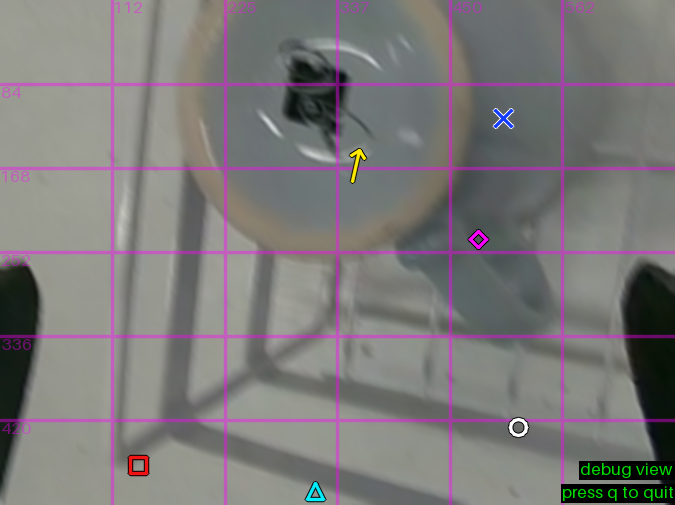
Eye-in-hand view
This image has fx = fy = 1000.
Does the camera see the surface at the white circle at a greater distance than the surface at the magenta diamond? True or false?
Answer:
true
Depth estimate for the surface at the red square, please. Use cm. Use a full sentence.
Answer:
From where the picture was taken, the surface at the red square is about 41.1 centimeters away.
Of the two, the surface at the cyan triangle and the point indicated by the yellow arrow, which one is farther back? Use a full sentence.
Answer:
Given the surface at the cyan triangle and the point indicated by the yellow arrow, the farther one from the lens is the surface at the cyan triangle.
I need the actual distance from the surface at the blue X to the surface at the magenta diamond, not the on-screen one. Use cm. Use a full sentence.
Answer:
The distance separating the surface at the blue X and the surface at the magenta diamond is roughly 3.6 centimeters.
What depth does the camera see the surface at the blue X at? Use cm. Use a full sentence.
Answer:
The depth of the surface at the blue X is 21.6 centimeters.
